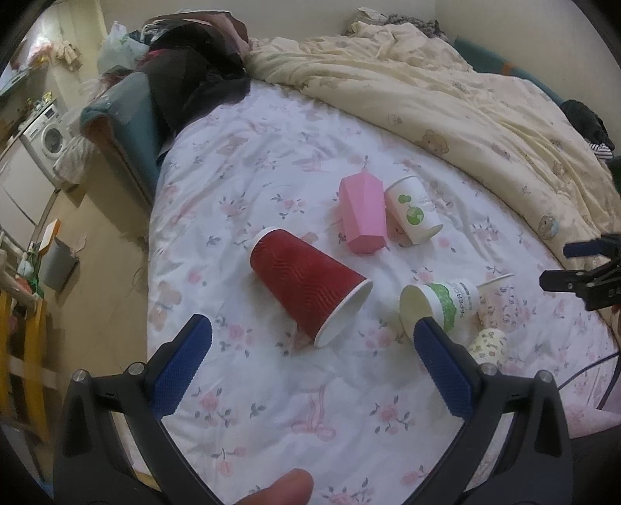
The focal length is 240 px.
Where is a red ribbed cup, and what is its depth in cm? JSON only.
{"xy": [322, 293], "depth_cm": 20.7}
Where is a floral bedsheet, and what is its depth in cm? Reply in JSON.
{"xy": [354, 411], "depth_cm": 21.3}
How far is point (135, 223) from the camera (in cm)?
71.7
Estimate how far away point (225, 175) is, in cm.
38.4
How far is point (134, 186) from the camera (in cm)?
34.9
